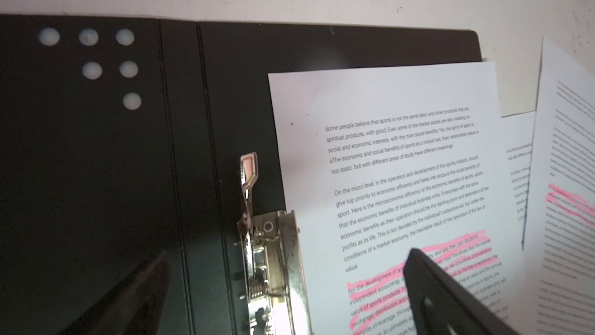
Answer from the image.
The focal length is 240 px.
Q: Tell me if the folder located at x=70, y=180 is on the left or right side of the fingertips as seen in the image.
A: Left.
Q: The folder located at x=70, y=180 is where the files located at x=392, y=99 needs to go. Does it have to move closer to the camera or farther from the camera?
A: Closer.
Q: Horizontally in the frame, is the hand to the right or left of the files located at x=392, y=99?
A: Left.
